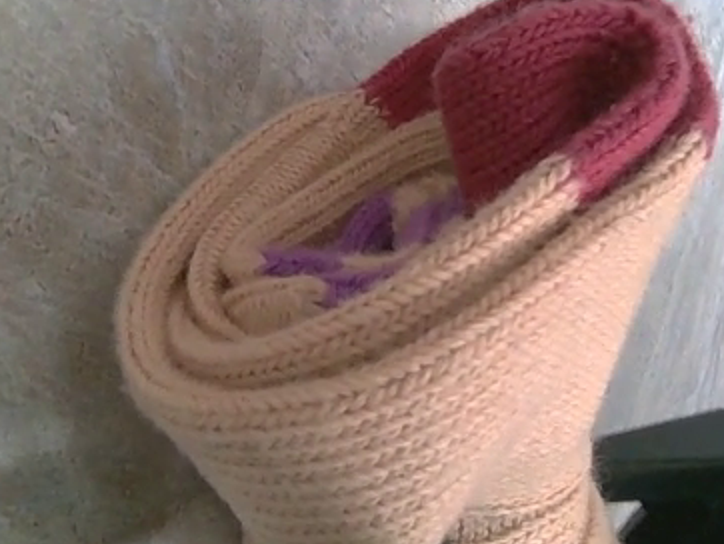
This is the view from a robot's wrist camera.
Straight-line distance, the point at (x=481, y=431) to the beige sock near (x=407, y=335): 0.5 in.
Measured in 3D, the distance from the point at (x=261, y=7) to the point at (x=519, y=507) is 2.7 in.
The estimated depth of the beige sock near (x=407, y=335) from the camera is 2.6 in.
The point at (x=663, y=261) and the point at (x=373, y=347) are 7.6 in apart.
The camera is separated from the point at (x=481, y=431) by 2.8 in.
